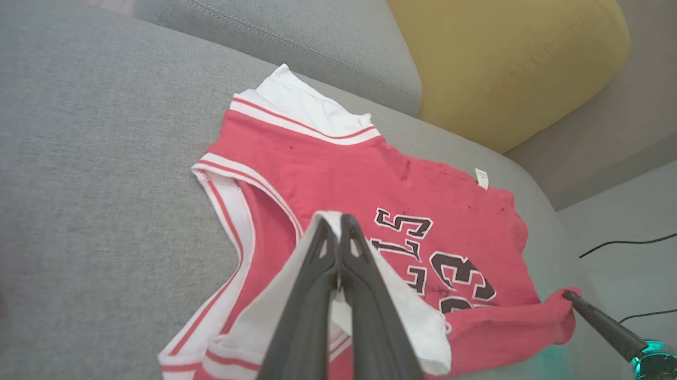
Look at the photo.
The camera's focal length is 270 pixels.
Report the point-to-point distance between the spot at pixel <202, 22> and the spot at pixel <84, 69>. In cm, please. 23.8 centimetres
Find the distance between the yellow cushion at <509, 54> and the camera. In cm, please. Maybe 53.8 centimetres.
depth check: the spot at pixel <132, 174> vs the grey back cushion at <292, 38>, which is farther The grey back cushion at <292, 38> is farther.
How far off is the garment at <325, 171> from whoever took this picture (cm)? About 25.4 centimetres from the camera.
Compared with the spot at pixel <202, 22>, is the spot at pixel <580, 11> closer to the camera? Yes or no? No
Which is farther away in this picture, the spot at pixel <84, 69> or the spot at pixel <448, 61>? The spot at pixel <448, 61>, it's more distant.
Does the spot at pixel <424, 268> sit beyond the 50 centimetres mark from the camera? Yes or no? No
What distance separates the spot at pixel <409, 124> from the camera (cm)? Depth: 42.8 centimetres.
